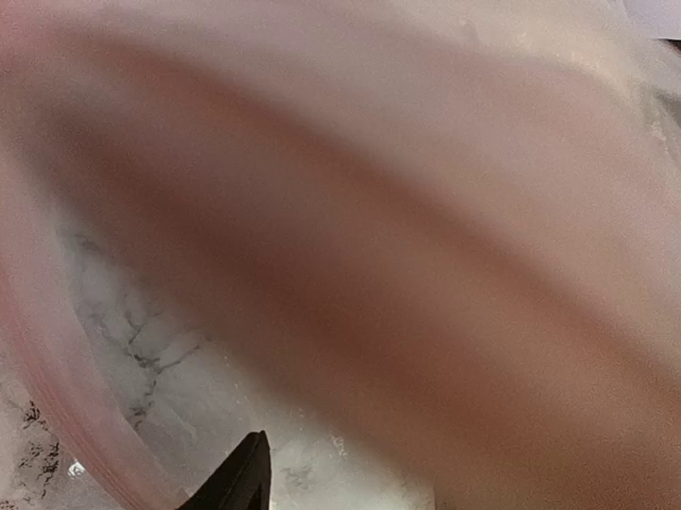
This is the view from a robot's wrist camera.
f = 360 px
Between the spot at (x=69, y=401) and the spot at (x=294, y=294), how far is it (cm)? 7.7 centimeters
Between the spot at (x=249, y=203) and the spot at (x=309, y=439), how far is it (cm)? 8.4 centimeters
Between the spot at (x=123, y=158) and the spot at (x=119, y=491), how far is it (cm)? 10.1 centimeters
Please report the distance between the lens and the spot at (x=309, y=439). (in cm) Depth: 11.8 centimeters.
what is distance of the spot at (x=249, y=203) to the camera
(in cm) 10.4 centimeters, roughly.
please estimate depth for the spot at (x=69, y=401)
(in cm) It's about 7.6 centimeters away.
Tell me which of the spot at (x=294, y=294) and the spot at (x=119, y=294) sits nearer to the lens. The spot at (x=119, y=294).
